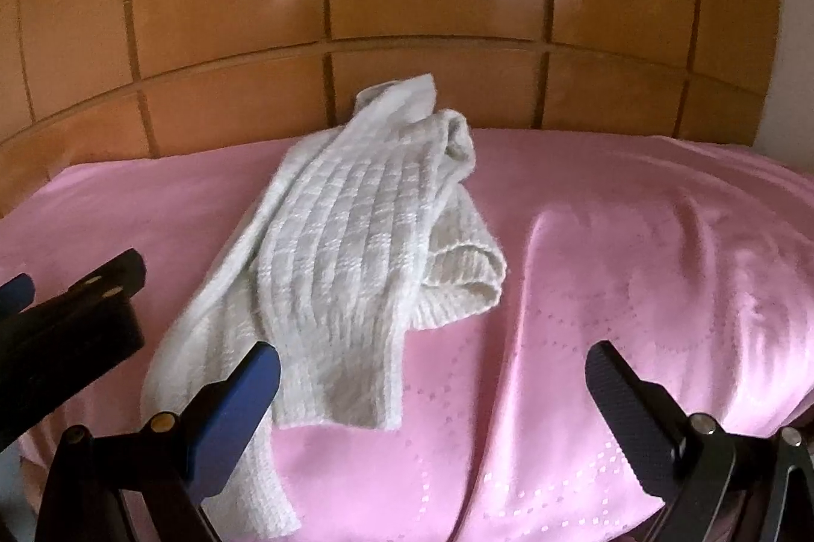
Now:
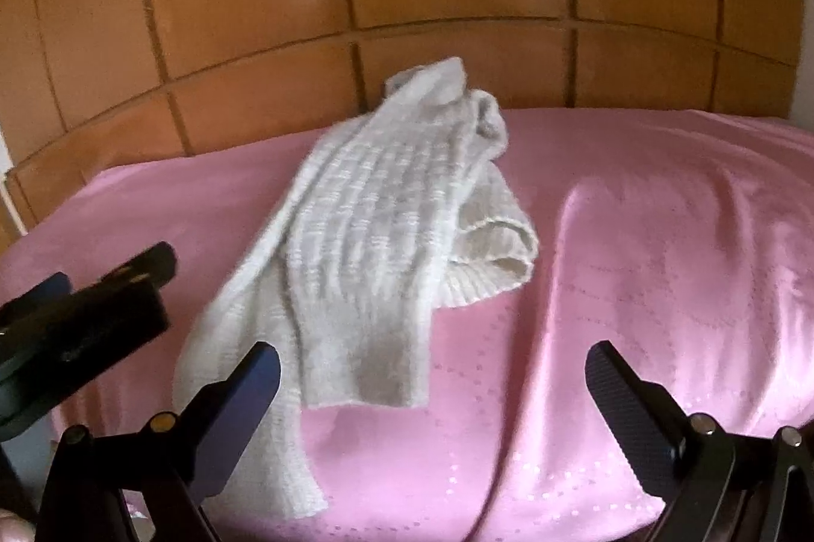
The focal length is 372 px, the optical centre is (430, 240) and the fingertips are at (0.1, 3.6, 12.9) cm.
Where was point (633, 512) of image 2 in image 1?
[600, 526]
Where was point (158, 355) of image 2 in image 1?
[124, 371]
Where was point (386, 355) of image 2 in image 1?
[359, 377]
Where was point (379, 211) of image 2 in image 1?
[351, 231]
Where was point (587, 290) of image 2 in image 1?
[554, 315]
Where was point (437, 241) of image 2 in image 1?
[410, 265]
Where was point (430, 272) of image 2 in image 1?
[403, 296]
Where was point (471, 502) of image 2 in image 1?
[443, 519]
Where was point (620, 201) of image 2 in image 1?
[586, 227]
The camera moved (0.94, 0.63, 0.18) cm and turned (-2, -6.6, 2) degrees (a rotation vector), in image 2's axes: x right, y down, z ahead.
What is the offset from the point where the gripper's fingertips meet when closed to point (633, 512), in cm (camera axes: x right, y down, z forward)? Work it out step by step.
Match in image 1: (600, 526)
Lens distortion: too large to triangulate
Depth by eye ≈ 14.7 cm
Right of the camera ≈ 11.7 cm
Down from the camera ≈ 15.7 cm
Offset = (right, down, depth) − fingertips = (11.7, 15.7, 14.7) − (0.1, 3.6, 12.9) = (11.6, 12.1, 1.8) cm
Between the fingers? no
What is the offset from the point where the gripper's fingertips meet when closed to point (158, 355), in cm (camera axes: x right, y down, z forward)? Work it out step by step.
Match in image 1: (124, 371)
Lens distortion: too large to triangulate
Depth by eye ≈ 22.2 cm
Right of the camera ≈ -21.3 cm
Down from the camera ≈ 9.0 cm
Offset = (right, down, depth) − fingertips = (-21.3, 9.0, 22.2) − (0.1, 3.6, 12.9) = (-21.4, 5.4, 9.3) cm
Between the fingers? no
